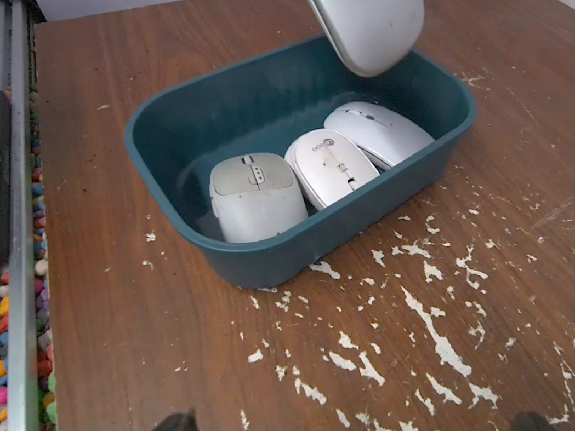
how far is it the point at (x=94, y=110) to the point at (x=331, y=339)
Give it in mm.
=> ~316 millimeters
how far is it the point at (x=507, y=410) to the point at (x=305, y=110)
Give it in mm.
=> ~281 millimeters
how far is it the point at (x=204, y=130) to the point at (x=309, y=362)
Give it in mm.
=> ~196 millimeters
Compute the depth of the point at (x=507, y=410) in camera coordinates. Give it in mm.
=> ~199 millimeters
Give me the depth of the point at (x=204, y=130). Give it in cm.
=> ~32.4 centimeters
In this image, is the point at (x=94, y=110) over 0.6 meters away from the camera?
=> No
